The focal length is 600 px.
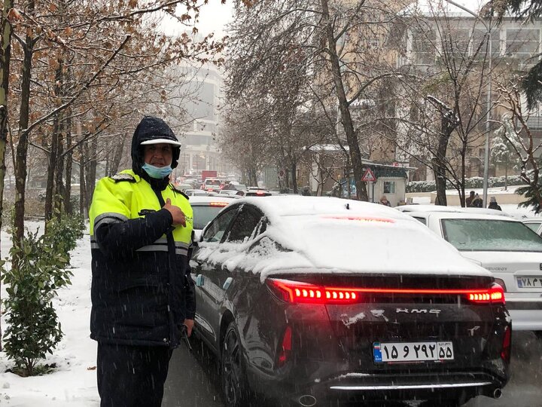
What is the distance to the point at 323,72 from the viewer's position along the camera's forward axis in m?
19.8

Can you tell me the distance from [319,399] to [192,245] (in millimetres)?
1155

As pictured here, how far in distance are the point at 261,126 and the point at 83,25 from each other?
1510cm

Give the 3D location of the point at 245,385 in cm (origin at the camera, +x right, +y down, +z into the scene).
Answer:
(-17, 122, 404)

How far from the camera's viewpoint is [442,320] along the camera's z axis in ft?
11.9

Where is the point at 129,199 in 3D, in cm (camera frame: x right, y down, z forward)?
(-68, -2, 287)

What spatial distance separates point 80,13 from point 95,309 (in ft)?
22.8

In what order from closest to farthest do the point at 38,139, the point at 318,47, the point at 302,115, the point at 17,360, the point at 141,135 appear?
1. the point at 141,135
2. the point at 17,360
3. the point at 38,139
4. the point at 318,47
5. the point at 302,115

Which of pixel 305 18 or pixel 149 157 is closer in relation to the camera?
pixel 149 157

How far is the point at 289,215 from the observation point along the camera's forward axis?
4.46m

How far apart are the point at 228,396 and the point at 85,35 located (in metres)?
4.80

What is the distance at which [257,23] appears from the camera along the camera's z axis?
58.6 feet

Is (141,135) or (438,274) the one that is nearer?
(141,135)

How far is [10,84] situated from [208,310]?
6.17 meters

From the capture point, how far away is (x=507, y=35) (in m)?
29.1

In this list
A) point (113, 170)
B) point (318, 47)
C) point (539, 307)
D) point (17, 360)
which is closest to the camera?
point (17, 360)

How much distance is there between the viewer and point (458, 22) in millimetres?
18234

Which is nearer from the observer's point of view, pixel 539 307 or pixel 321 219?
pixel 321 219

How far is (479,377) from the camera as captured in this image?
12.1 ft

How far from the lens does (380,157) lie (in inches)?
1731

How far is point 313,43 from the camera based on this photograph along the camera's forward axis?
18953 mm

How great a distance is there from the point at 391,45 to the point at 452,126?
3873 millimetres

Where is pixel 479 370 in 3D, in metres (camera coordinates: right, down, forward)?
(1.29, 1.03, 3.70)
